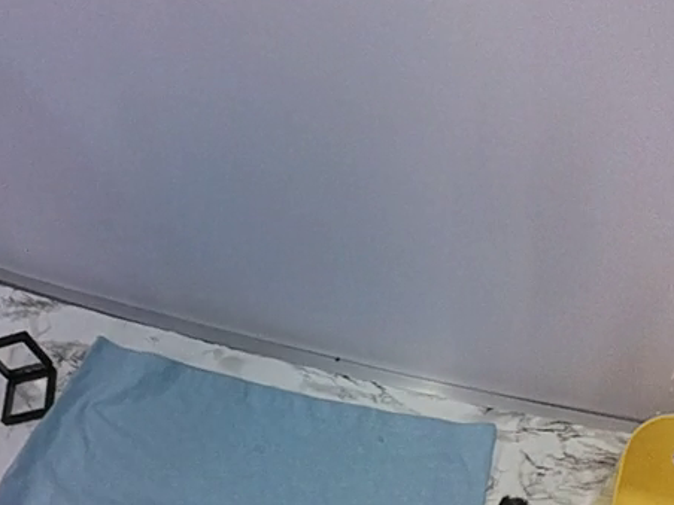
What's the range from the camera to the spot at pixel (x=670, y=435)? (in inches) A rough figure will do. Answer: 13 in
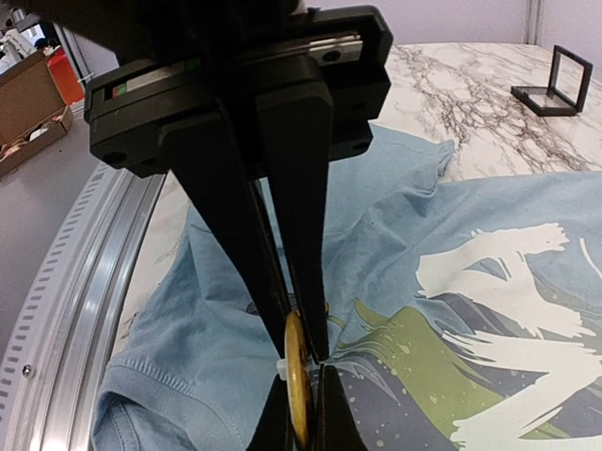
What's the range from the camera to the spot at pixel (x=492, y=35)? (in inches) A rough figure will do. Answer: 22 in
